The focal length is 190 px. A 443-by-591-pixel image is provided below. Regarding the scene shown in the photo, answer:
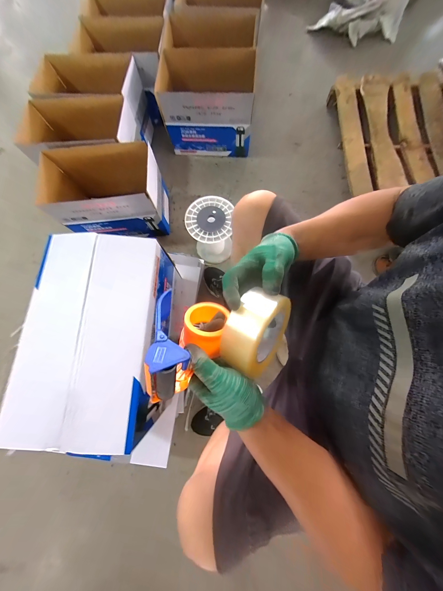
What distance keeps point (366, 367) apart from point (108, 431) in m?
0.42

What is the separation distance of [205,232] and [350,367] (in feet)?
1.98

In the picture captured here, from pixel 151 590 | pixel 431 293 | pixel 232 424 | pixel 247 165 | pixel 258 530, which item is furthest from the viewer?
pixel 247 165

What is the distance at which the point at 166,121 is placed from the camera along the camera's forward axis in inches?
34.50

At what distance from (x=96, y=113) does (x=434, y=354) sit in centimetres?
129.1

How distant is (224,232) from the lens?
2.325 ft

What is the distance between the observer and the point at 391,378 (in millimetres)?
208

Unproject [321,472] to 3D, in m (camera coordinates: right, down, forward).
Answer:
(0.132, 0.235, 0.259)

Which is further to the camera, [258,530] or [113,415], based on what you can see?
[113,415]

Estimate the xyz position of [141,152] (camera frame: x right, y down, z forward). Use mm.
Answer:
(-314, -561, 766)

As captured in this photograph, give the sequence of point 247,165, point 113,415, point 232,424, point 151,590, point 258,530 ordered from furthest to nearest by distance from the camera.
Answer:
point 247,165 > point 151,590 > point 113,415 > point 258,530 > point 232,424

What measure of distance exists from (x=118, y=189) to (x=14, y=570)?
4.815ft

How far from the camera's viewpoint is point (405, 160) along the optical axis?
881 mm

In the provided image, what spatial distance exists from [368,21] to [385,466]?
201.1cm

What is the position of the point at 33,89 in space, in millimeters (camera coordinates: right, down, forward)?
(-747, -822, 776)

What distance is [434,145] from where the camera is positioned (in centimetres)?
89.5

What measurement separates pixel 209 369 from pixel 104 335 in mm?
307

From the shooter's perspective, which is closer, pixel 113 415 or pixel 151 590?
pixel 113 415

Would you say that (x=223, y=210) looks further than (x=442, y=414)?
Yes

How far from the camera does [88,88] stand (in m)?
0.92

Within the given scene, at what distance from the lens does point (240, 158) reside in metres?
1.02

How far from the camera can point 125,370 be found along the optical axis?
1.394 feet

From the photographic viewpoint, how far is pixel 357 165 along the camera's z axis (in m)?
0.86
